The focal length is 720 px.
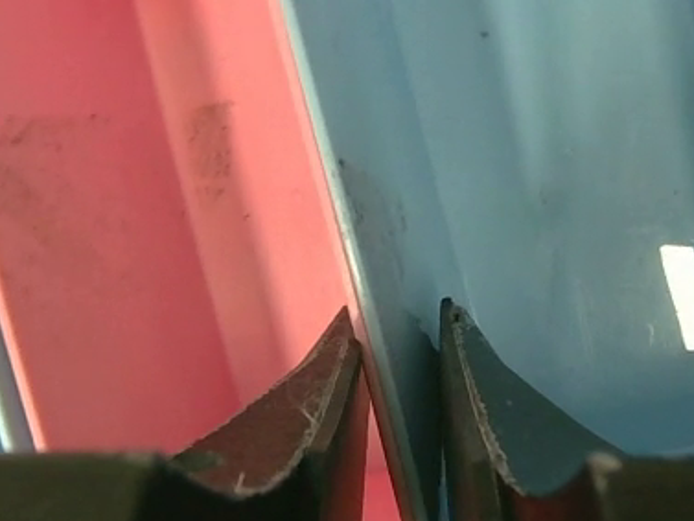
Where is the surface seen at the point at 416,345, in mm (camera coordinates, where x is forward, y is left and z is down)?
(134, -13, 16)

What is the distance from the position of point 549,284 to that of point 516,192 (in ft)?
0.08

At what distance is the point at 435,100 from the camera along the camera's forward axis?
174 mm

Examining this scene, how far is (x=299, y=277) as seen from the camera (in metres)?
0.19

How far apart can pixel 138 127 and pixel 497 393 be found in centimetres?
12.8

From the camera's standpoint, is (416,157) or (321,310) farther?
(321,310)

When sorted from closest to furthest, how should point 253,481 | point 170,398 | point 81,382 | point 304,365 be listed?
point 253,481 < point 304,365 < point 81,382 < point 170,398

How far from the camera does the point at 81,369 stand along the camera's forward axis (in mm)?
158

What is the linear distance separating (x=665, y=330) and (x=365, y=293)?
0.09 metres

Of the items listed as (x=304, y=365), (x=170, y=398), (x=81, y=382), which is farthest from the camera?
(x=170, y=398)

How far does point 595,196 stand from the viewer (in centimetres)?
16.6

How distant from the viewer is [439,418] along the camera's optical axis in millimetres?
132

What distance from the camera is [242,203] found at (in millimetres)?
194

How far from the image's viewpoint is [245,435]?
0.276 ft

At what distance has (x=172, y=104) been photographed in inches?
7.72

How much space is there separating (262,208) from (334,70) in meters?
0.07

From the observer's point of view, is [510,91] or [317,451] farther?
[510,91]

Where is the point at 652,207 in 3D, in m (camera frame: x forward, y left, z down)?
(0.162, -0.072, -0.012)

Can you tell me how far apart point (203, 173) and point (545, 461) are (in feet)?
0.47

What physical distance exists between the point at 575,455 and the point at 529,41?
119 millimetres

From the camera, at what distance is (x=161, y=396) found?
180mm

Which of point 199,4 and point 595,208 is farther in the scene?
point 199,4

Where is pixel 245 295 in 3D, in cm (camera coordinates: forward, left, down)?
(19.7, 2.7, 0.9)
